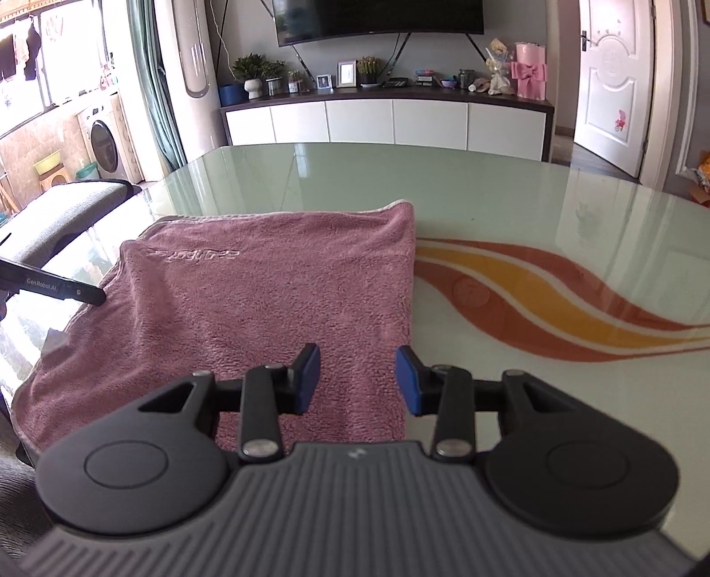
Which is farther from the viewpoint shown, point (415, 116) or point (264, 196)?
point (415, 116)

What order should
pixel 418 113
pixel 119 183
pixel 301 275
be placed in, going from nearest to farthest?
pixel 301 275, pixel 119 183, pixel 418 113

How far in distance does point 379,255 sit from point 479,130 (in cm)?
137.0

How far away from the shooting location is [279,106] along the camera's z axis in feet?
5.418

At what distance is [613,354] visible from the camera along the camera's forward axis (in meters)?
0.179

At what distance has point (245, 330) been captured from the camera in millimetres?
219

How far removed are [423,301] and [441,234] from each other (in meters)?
0.095

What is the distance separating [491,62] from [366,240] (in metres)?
1.585

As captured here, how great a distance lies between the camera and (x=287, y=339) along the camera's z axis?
0.210m

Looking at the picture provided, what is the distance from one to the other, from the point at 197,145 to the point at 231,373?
2.213m

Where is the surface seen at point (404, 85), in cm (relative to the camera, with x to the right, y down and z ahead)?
(25.4, -102.6, 156.1)

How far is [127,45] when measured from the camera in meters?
1.429

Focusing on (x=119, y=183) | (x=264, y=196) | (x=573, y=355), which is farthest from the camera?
(x=119, y=183)

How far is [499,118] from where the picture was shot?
1266 millimetres

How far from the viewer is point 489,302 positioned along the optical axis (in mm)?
236

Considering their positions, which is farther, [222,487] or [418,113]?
[418,113]

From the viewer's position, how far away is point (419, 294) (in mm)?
251

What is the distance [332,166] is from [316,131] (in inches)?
53.08

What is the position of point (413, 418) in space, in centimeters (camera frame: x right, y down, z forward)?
(3.1, 8.0, 17.0)

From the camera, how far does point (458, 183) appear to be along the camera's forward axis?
0.404 metres

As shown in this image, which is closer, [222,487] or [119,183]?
[222,487]

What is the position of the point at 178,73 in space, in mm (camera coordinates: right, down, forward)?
(-1164, -1308, 1605)

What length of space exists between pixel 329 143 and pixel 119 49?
2.323 meters
